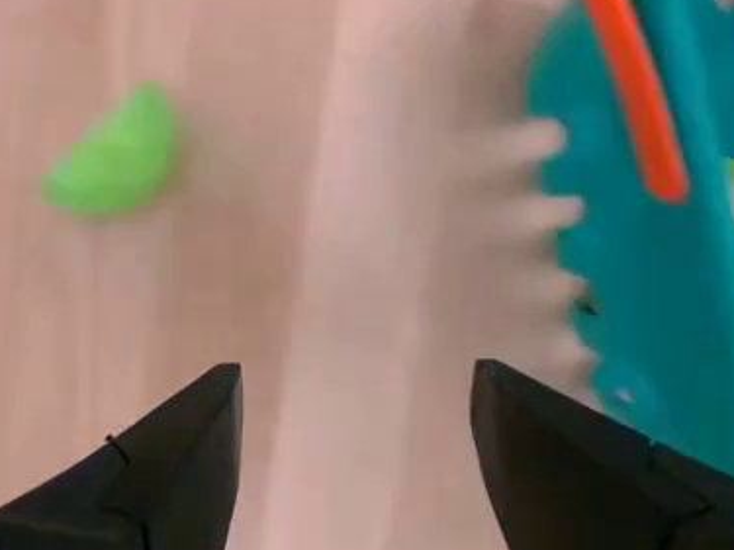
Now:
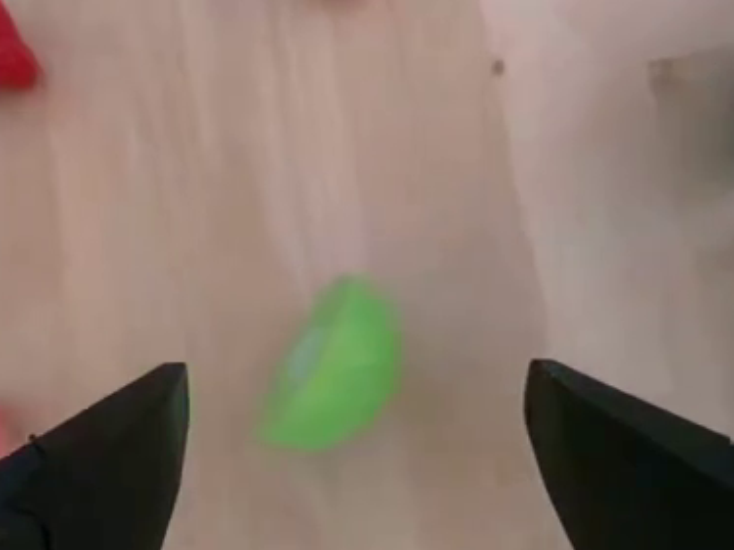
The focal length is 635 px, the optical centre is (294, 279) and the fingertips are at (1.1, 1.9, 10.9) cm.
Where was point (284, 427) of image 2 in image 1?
[65, 192]
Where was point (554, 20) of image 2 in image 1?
out of view
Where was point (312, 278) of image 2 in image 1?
[129, 77]
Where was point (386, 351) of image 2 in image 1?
[160, 143]
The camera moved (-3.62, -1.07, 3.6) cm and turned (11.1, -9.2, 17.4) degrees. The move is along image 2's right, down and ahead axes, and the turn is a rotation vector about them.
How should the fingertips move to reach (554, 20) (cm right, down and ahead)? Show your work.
Match in image 1: out of view, so can't triangulate
Depth ≈ 19.5 cm
Right of the camera = (x - centre x) * depth / focal length = (554 - 294) * 19.5 / 635 = 8.0 cm
Down from the camera = (y - centre y) * depth / focal length = (20 - 279) * 19.5 / 635 = -8.0 cm
Offset = (right, down, depth) - fingertips = (8.0, -8.0, 19.5) - (1.1, 1.9, 10.9) = (6.9, -9.9, 8.6) cm
Between the fingers? no
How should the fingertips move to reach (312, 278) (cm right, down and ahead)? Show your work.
Match in image 1: (129, 77)
Lens distortion: small
Corrected for the turn = (129, 77) rotated by (-11.1, 9.2, -17.4) degrees = (206, 248)
Parallax in x = 206 - 312 = -106 px
Pixels from centre = 206 - 294 = -88 px
Depth = (focal length * move right - pixels from centre * move ahead) / parallax = (635 * (-3.62) - (-88) * 3.6) / (-106) = (-2298.7 - (-316.8)) / (-106) = -1981.9 / (-106) = 18.7 cm
Right of the camera = (x - centre x) * depth / focal length = (312 - 294) * 18.7 / 635 = 0.5 cm
Down from the camera = (y - centre y) * depth / focal length = (278 - 279) * 18.7 / 635 = 0.0 cm
Offset = (right, down, depth) - fingertips = (0.5, 0.0, 18.7) - (1.1, 1.9, 10.9) = (-0.6, -1.9, 7.8) cm
Between the fingers? no
